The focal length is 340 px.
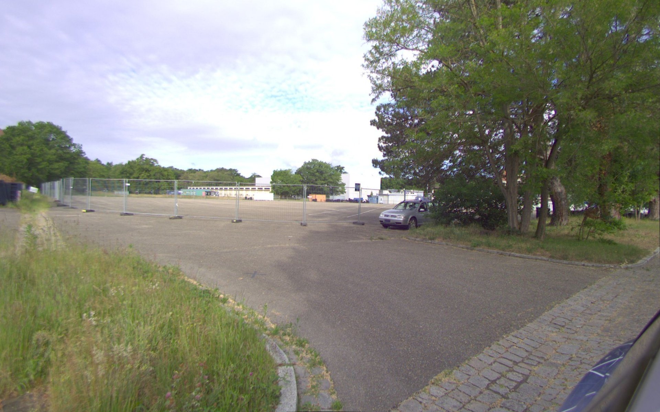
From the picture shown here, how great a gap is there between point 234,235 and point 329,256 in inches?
190

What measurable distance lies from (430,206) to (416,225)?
4.60 feet

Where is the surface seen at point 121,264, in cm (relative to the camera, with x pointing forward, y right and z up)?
(561, -336, -99)

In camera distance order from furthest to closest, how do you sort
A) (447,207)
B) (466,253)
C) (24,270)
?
1. (447,207)
2. (466,253)
3. (24,270)

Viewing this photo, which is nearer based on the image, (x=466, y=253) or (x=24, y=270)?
(x=24, y=270)

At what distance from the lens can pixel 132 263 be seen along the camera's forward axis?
226 inches

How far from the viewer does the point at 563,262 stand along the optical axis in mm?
9237

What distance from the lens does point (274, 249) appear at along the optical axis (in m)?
9.25

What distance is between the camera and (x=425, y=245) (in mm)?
11109

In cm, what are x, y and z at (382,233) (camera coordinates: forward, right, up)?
(1472, 246, -129)

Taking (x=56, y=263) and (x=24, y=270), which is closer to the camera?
(x=24, y=270)

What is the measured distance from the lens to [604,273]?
797 centimetres

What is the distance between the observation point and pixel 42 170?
226 ft

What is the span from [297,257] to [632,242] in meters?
12.6

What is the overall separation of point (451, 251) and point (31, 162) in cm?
8088

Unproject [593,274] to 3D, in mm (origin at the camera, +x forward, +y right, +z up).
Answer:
(7659, 6017, -1577)

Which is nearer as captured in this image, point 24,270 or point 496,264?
point 24,270

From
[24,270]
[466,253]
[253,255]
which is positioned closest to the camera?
[24,270]

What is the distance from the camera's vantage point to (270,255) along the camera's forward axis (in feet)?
26.7

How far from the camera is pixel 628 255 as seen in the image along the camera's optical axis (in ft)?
31.8

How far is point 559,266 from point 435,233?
4.72 m

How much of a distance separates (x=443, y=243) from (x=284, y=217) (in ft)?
39.7

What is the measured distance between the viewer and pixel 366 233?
14279mm
